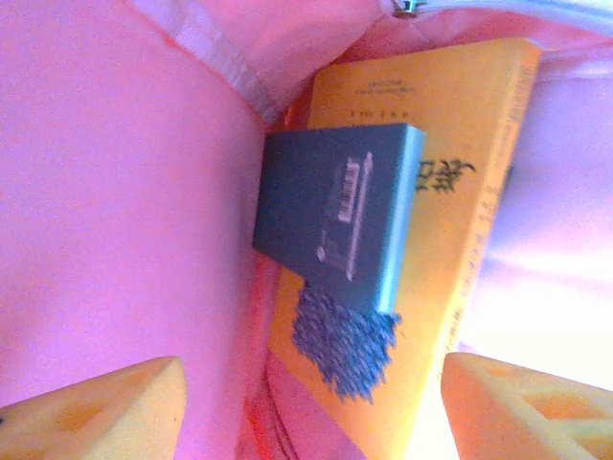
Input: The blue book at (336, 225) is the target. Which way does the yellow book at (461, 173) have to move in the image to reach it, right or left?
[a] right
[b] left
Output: b
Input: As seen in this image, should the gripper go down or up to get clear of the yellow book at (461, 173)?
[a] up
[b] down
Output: b
